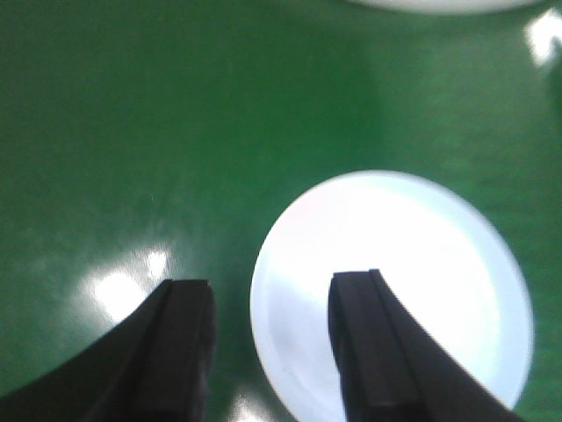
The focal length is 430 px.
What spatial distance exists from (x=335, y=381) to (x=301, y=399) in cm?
2.6

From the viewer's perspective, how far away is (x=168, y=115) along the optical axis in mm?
335

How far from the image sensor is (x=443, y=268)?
0.317 meters

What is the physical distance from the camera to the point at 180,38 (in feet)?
1.178

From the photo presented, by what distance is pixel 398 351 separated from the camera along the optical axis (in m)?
0.082

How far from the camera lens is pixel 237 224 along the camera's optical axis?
0.314 m

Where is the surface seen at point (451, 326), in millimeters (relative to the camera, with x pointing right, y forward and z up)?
(125, 305, -93)

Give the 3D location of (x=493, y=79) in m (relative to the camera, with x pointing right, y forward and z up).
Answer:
(0.193, 0.382, 0.100)

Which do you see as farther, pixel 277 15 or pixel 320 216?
pixel 277 15

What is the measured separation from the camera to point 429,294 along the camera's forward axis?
12.23 inches

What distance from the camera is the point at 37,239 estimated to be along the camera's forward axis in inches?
11.62

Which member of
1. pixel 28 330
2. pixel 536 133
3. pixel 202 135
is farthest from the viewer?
pixel 536 133

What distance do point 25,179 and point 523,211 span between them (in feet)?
1.230

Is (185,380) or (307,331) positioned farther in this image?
(307,331)

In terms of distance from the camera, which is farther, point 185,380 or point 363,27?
point 363,27

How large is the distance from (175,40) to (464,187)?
0.262 m

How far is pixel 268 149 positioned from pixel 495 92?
20.8cm

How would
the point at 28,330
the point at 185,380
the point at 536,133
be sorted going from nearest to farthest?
the point at 185,380, the point at 28,330, the point at 536,133

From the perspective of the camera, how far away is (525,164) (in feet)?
1.172

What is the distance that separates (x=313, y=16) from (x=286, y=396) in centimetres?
30.5

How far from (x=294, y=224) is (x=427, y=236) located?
10.0 cm

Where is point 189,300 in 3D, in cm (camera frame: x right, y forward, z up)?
(-1.9, 9.9, -2.5)

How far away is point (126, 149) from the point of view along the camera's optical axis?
32.2 centimetres
